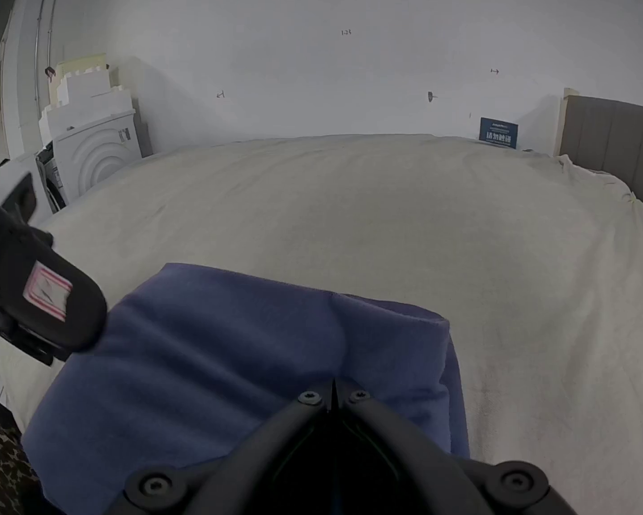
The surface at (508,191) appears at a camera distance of 334 millimeters.
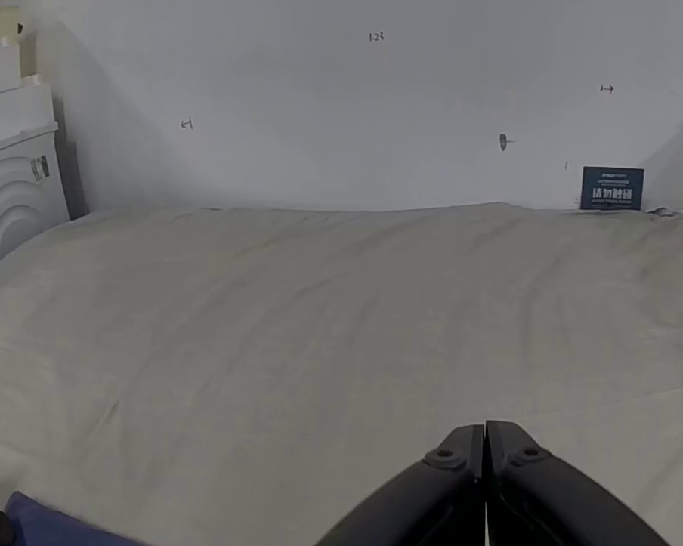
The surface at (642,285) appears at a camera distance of 589 millimeters.
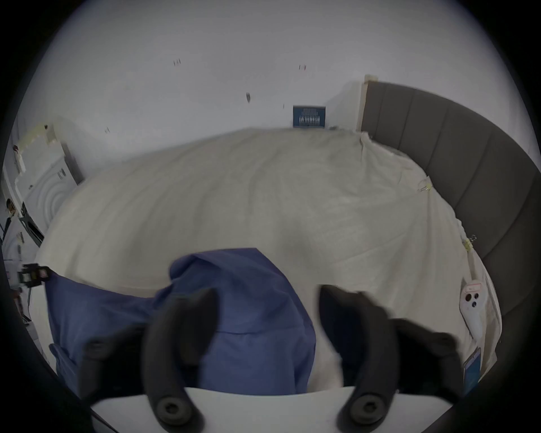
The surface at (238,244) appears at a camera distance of 251 millimeters.
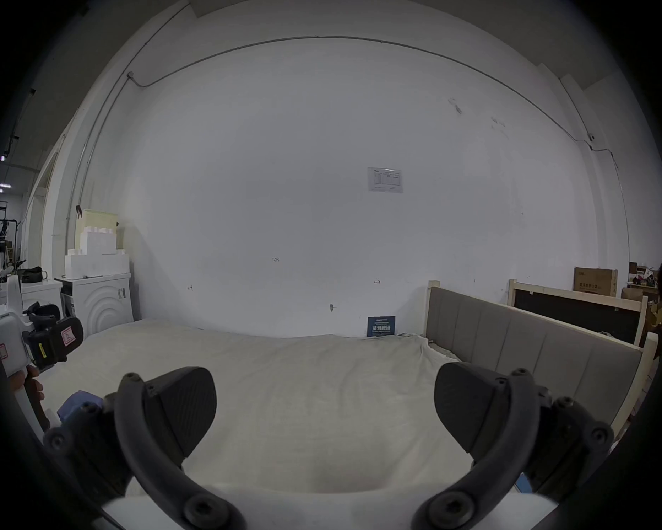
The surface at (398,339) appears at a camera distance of 1065 millimeters.
